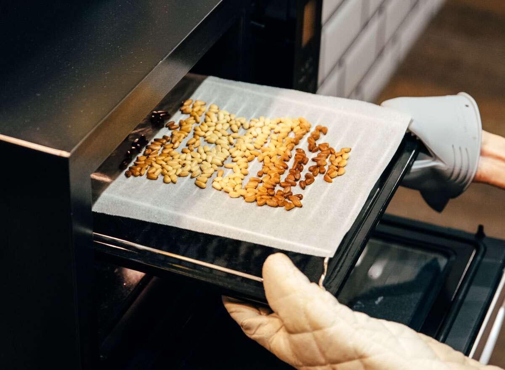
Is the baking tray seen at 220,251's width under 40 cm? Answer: Yes.
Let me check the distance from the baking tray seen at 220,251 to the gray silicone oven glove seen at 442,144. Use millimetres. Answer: It's about 382 mm.
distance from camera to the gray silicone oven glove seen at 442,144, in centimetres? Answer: About 126.7 cm.
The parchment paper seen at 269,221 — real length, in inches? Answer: I make the parchment paper seen at 269,221 about 14.6 in.
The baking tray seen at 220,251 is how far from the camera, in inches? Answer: I'd say 41.3 in.
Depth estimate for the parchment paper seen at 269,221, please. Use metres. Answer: It's roughly 1.092 m from the lens.
